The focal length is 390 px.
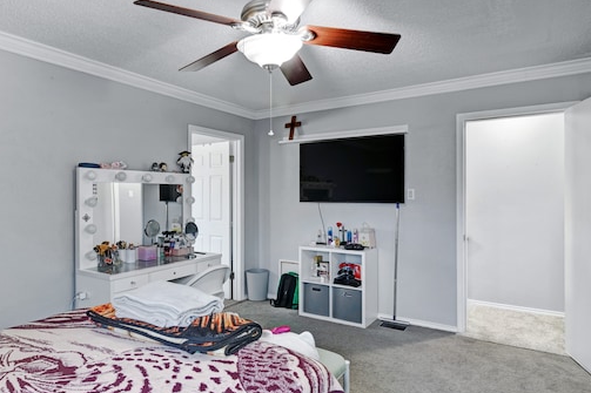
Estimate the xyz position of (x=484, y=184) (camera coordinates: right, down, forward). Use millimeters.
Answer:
(2247, -136, 4834)

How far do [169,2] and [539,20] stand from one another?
2199 mm

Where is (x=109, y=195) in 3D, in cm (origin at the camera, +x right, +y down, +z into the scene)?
(-153, -1, 312)

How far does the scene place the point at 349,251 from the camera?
12.9 feet

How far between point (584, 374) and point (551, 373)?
0.73 feet

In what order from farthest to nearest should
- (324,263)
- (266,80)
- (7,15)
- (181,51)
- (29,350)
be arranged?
(324,263)
(266,80)
(181,51)
(7,15)
(29,350)

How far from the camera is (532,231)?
4.55 meters

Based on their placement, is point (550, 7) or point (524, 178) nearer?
point (550, 7)

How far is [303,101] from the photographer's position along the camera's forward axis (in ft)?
14.6

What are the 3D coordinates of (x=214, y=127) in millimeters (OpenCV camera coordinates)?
(-906, -767, 4322)

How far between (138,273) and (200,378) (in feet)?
6.41

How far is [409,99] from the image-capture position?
13.1ft

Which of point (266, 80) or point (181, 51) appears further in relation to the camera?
point (266, 80)

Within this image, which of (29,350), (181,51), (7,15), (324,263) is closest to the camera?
(29,350)

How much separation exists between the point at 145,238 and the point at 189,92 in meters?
1.52

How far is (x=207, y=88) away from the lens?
3.82 metres

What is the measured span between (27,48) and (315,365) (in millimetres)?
2798

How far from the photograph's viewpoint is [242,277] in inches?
186

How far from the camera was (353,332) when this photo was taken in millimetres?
3707

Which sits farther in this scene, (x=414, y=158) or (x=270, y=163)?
(x=270, y=163)

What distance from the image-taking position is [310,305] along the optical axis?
13.7ft

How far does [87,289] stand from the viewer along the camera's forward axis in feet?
9.29

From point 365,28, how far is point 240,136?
2.43m
